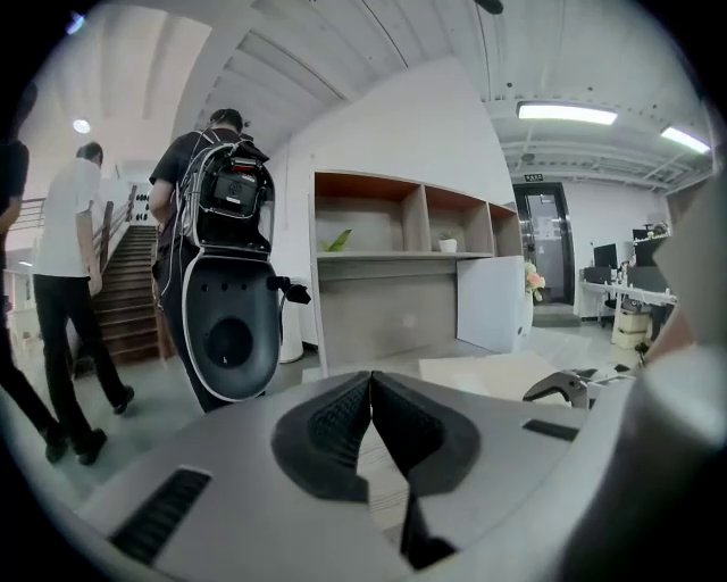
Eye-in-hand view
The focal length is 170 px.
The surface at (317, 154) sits 139.4 centimetres from the camera.
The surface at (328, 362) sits 52.1 centimetres from the camera.
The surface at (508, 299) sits 44.4 centimetres from the camera.
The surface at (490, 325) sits 51.1 centimetres from the camera.
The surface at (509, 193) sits 68.4 centimetres from the camera.
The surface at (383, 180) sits 42.1 centimetres from the camera.
